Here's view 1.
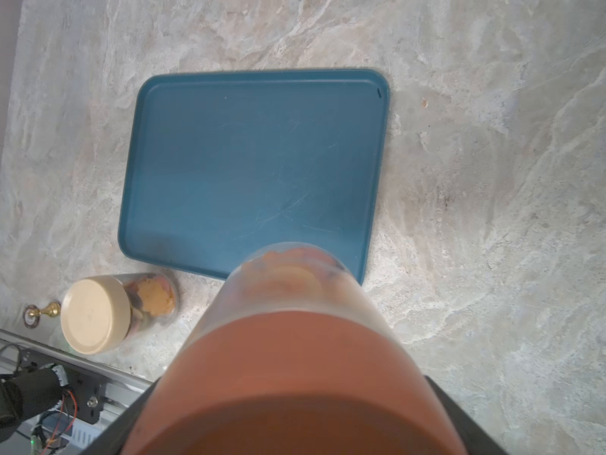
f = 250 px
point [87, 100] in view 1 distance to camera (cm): 45.3
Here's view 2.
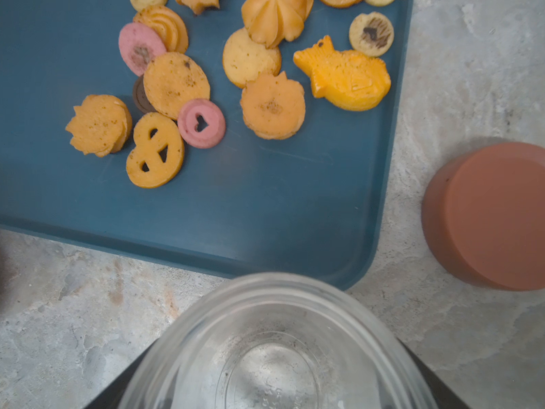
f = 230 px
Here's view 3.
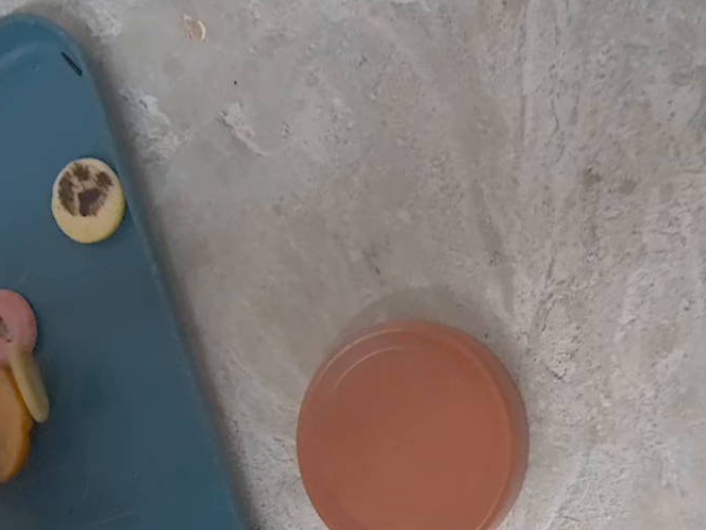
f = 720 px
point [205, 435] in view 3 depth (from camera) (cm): 29.5
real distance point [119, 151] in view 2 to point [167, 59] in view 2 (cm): 7.0
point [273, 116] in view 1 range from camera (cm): 36.0
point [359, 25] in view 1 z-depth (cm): 34.6
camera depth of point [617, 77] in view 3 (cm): 25.7
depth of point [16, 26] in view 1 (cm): 54.5
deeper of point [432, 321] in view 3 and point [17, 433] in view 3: point [17, 433] in view 3
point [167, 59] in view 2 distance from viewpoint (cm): 16.1
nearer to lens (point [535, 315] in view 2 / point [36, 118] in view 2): point [535, 315] in view 2
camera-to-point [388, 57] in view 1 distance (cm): 33.4
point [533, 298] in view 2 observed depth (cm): 14.0
